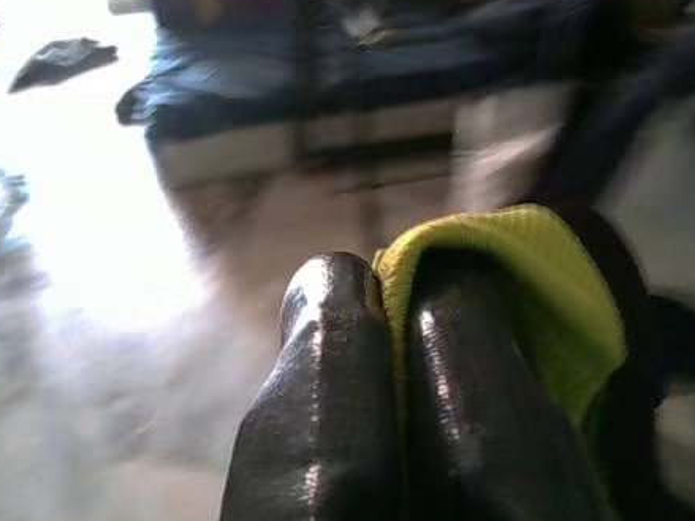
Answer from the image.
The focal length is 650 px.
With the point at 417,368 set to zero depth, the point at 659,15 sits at 29.7cm.
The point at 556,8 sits 42.6cm from the camera.
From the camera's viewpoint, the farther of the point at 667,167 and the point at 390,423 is the point at 667,167.
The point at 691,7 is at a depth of 33.6cm.
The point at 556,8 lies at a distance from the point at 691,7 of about 10.5cm.
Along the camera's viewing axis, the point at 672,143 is 33.9cm out.
